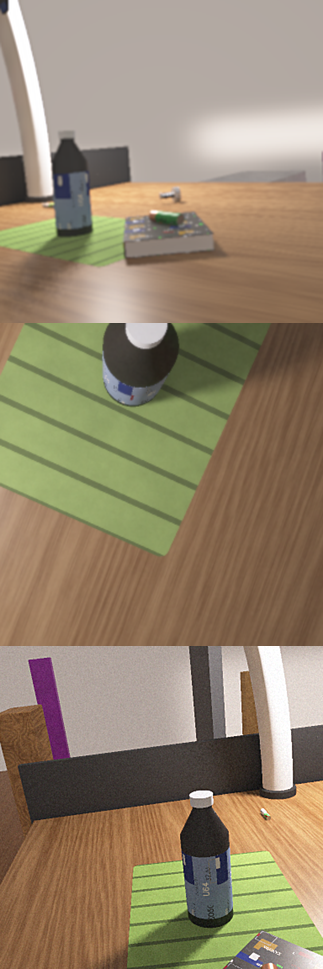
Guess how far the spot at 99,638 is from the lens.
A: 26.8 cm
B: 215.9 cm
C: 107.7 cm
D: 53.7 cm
D
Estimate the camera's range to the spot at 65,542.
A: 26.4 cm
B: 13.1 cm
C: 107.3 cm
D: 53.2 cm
D
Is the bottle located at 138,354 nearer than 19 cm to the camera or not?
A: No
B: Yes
A
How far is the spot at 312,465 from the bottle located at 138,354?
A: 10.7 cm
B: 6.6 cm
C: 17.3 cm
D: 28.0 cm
D
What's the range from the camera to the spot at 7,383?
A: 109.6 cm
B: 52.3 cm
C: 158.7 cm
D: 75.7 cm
B
